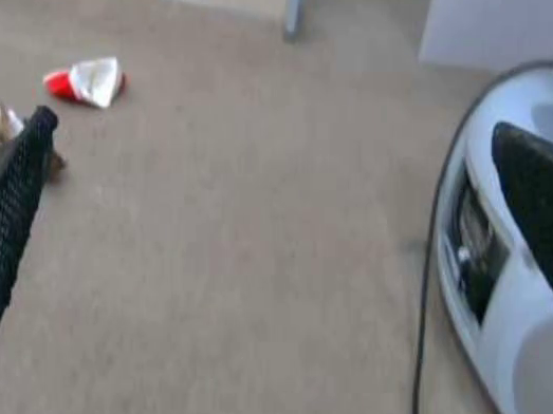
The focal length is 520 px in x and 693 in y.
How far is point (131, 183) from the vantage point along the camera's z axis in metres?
0.855

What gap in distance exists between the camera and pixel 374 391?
66.2cm

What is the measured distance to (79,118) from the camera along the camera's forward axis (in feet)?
3.171

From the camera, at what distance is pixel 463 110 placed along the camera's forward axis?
1323mm

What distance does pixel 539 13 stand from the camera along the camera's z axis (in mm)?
1479

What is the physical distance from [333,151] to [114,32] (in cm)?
62.7

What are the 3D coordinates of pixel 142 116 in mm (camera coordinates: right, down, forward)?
(-270, -135, 1009)

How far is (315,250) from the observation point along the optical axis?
0.829 meters

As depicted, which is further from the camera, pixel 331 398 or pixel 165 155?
pixel 165 155

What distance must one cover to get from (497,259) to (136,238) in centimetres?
48.8

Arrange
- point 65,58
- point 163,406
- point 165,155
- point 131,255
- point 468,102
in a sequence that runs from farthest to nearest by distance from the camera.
point 468,102 > point 65,58 > point 165,155 > point 131,255 > point 163,406

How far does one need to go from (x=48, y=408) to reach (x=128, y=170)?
0.388 meters

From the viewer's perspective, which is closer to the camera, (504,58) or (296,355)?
(296,355)

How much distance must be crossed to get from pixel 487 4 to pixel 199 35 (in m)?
0.812

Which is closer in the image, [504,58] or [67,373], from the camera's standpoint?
[67,373]

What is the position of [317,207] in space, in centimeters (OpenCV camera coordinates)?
(6.9, 0.0, 91.5)

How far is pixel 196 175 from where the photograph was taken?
2.973 feet

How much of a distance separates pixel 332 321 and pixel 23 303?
1.334 feet

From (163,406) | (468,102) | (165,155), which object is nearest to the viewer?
(163,406)

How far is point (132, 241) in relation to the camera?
76.2 cm

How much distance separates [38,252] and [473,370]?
60.4 centimetres

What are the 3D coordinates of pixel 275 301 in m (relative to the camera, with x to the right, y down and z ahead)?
(-0.004, 0.098, 0.733)

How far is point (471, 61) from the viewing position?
60.44 inches
